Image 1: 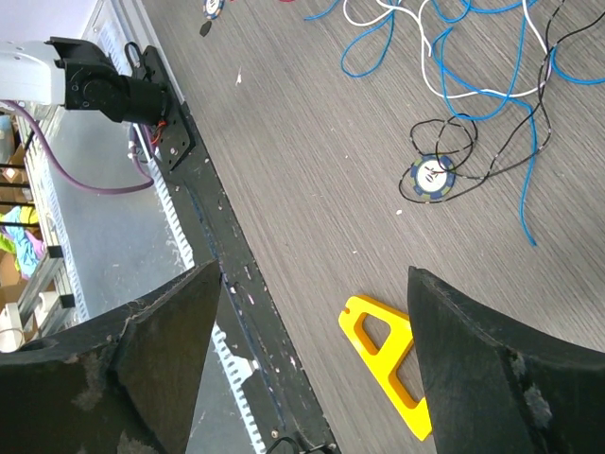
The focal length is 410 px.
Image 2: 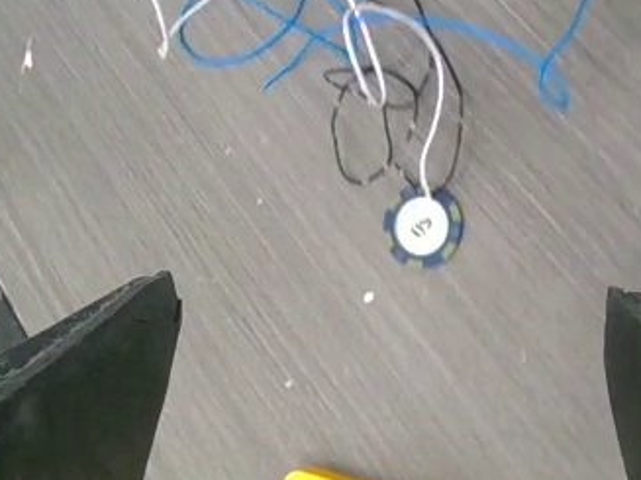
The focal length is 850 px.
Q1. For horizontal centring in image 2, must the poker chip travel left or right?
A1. left

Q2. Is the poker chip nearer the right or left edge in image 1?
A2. right

